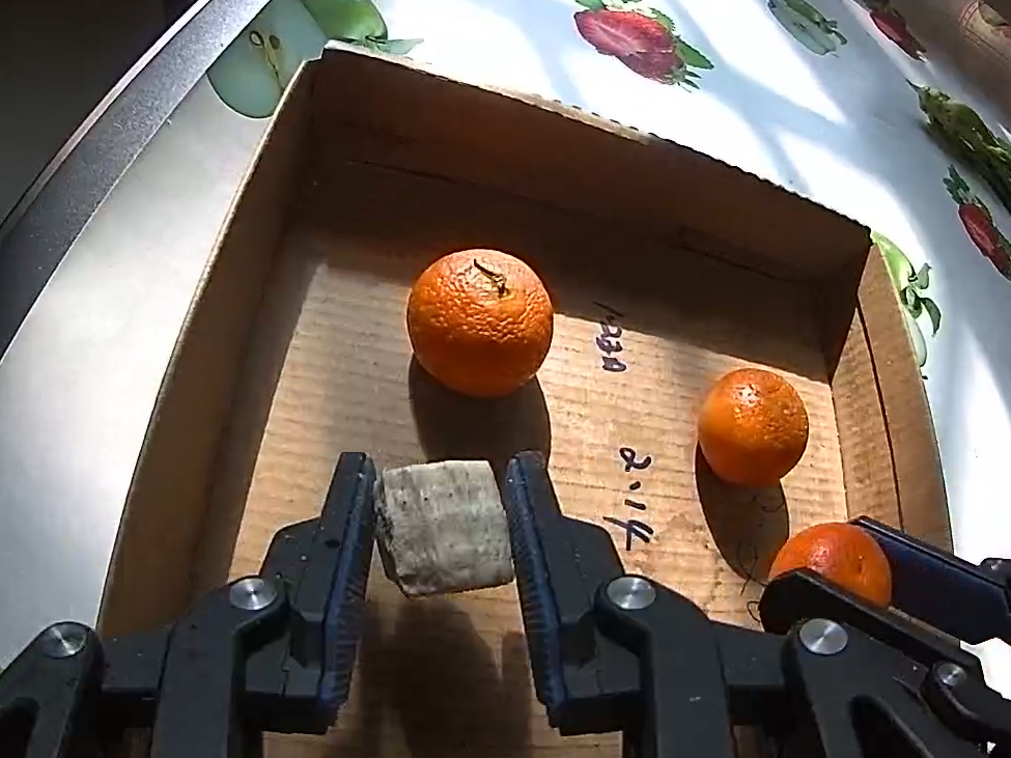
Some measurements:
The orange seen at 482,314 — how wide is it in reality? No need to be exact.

3 cm

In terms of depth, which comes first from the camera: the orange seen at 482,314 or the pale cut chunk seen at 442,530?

the pale cut chunk

